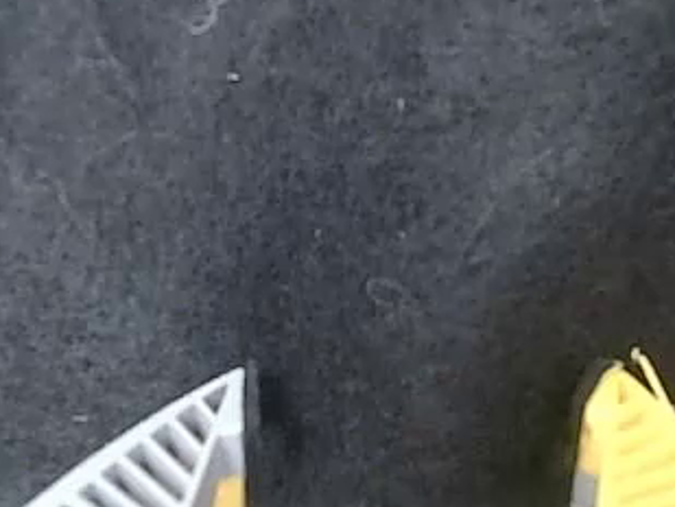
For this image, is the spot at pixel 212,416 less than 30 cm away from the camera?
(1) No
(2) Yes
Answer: 2
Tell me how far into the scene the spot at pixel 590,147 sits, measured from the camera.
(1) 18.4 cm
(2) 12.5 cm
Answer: 2
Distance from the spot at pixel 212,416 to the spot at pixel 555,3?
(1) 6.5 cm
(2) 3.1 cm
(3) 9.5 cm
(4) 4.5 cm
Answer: 1
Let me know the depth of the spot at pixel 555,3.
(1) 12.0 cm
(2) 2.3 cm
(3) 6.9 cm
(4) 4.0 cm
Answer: 1
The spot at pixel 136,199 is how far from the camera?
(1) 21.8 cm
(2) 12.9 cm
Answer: 2
